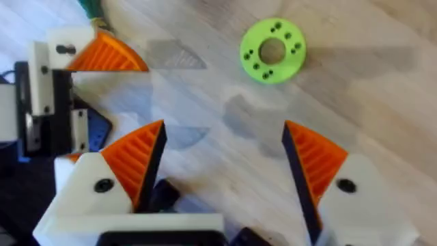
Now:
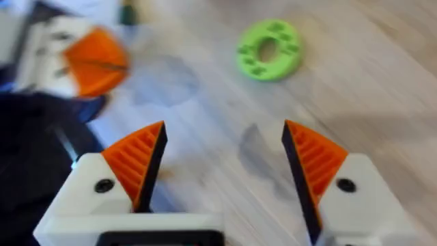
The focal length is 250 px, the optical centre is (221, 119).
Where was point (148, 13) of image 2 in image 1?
[132, 27]
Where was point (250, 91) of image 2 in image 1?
[261, 94]
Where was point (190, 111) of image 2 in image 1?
[201, 122]
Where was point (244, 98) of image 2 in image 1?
[256, 102]
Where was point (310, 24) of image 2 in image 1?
[311, 17]
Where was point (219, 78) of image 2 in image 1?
[226, 86]
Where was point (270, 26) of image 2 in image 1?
[272, 27]
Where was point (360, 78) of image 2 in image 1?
[370, 65]
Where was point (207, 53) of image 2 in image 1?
[208, 61]
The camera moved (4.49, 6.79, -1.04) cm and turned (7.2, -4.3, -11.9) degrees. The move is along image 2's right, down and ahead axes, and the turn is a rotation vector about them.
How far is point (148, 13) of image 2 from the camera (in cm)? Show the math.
Match in image 1: (132, 27)
Lens distortion: small
Corrected for the turn = (132, 27) rotated by (-7.2, 4.3, 11.9) degrees = (172, 49)
Parallax in y = 49 - 13 = 36 px
Pixels from centre = 49 - 119 = -70 px
Depth = (focal length * move down - pixels from centre * move ahead) / parallax = (250 * 6.79 - (-70) * (-1.04)) / 36 = (1697.5 - 72.8) / 36 = 1624.7 / 36 = 45.1 cm
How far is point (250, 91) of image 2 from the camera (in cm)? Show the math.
Match in image 1: (261, 94)
Lens distortion: small
Corrected for the turn = (261, 94) rotated by (-7.2, 4.3, 11.9) degrees = (281, 136)
Parallax in y = 136 - 91 = 45 px
Pixels from centre = 136 - 119 = 17 px
Depth = (focal length * move down - pixels from centre * move ahead) / parallax = (250 * 6.79 - 17 * (-1.04)) / 45 = (1697.5 - (-17.68)) / 45 = 1715.18 / 45 = 38.1 cm
